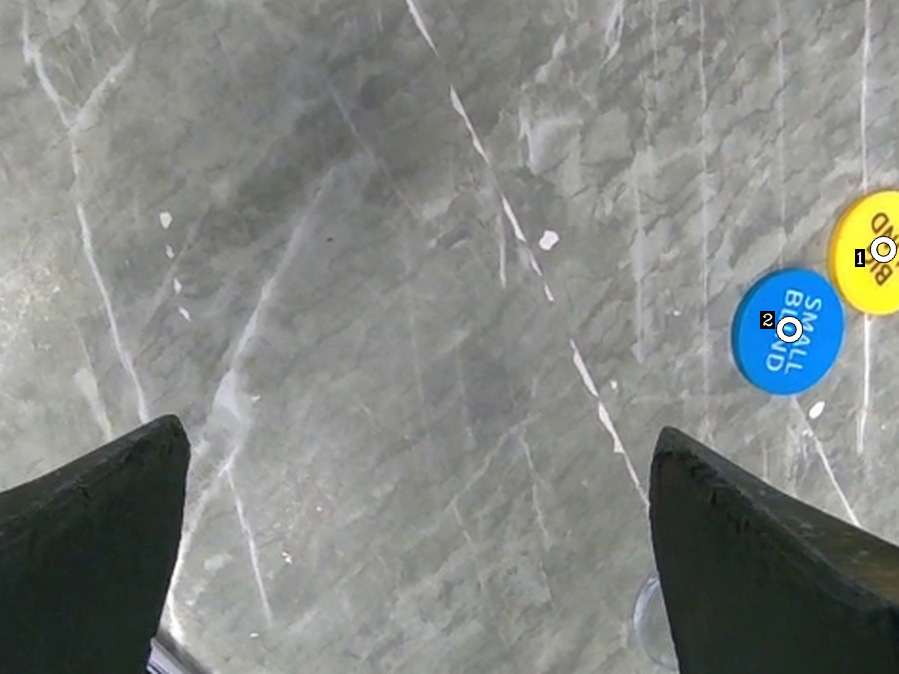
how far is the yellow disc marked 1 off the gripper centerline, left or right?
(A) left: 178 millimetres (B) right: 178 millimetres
B
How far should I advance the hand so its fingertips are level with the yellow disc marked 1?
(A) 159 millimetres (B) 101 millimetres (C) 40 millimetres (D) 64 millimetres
A
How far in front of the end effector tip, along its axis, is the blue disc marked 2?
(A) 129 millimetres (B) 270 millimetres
A
